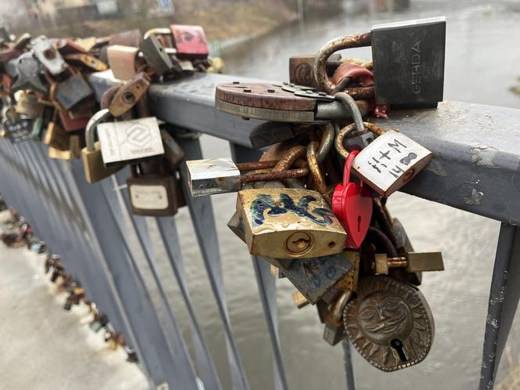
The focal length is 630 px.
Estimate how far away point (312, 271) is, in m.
0.39
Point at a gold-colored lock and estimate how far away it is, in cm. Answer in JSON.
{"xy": [289, 223], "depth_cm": 35.4}
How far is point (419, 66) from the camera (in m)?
0.38
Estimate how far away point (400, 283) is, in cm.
42.5
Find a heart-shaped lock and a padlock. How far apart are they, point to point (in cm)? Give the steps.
Heart-shaped lock: pixel (352, 206), depth ≈ 36.8 cm
Padlock: pixel (285, 102), depth ≈ 37.0 cm
Difference across the image ≈ 7.3 cm
Depth difference = 37.0 - 36.8 = 0.2 cm
Total distance = √(difference across the image² + depth difference²) = √(7.3² + 0.2²) = 7.3 cm
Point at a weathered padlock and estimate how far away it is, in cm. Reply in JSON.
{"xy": [397, 62], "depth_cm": 38.6}
